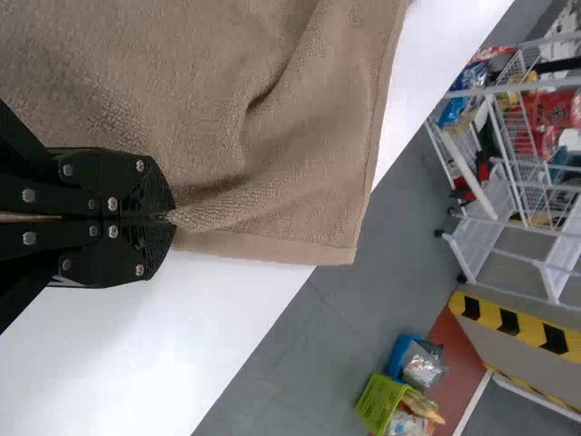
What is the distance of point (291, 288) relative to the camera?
0.874 ft

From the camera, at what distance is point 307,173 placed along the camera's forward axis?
9.28 inches

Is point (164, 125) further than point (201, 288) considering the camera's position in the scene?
No

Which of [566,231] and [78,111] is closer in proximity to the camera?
[78,111]

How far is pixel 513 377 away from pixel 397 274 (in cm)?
124.3

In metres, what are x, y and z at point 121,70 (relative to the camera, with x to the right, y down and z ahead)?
(-0.087, -0.073, 0.178)

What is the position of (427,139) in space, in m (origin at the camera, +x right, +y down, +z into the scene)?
(0.603, -0.349, 1.624)

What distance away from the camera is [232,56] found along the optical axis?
0.697 feet

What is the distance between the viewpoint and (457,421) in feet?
7.42

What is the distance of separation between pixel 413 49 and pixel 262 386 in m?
1.27

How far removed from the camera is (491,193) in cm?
180.9

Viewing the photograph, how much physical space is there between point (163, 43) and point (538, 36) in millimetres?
2643

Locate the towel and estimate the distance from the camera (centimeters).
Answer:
(273, 108), 22.6 centimeters

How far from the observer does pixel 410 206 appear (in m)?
1.62

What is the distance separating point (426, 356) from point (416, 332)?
0.15 metres

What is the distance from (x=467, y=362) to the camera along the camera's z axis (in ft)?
7.26

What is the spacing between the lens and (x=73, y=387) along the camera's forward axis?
7.49 inches

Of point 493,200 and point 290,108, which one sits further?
point 493,200
